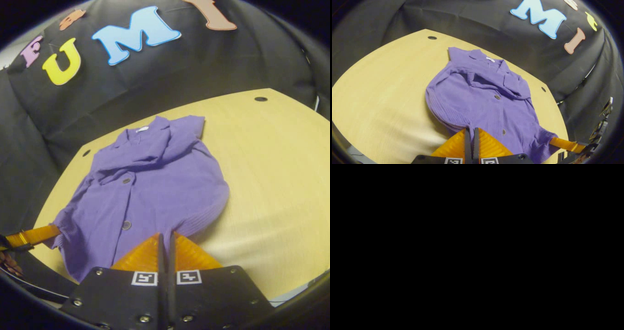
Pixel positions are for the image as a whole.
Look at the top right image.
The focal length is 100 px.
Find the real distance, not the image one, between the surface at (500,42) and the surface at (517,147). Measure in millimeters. About 703 millimeters.
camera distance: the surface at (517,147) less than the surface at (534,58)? Yes.
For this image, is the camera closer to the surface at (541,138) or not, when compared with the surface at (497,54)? Yes.
